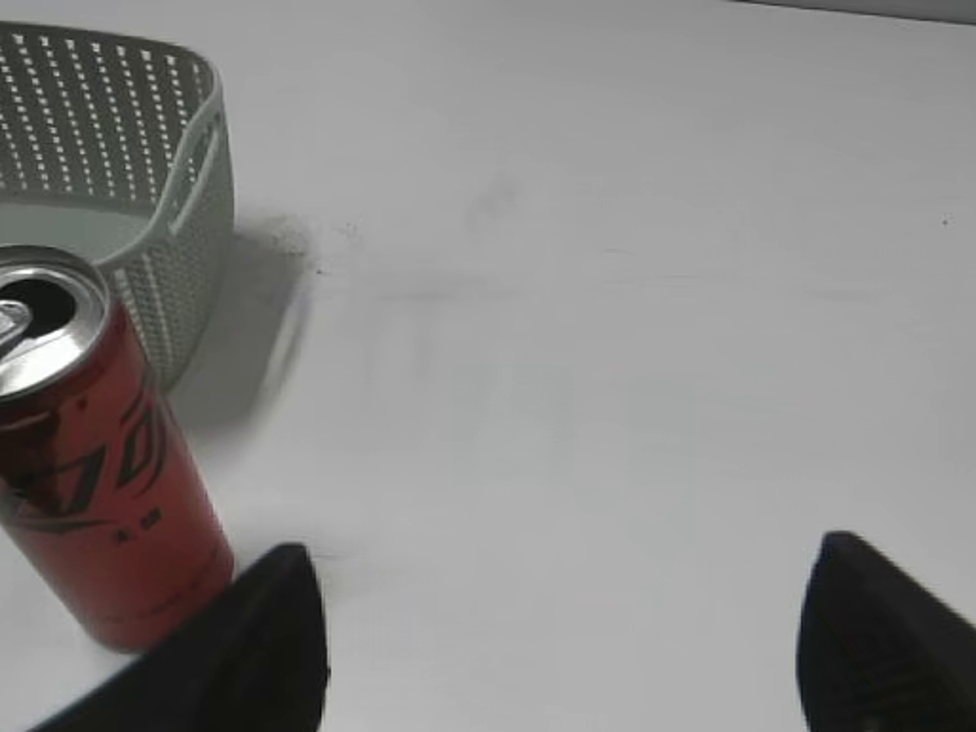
How much space is there between your fingertips and the red cola can seen at (77, 457)? Roughly is fine. Say it as you would aloud.
seventeen centimetres

I'm aiming for the basket seen at (99, 160): left or right from here?
left

Teleop check — nudging the hand 20 centimetres forward, would it still be short of the basket seen at (99, 160)? True or false?
true

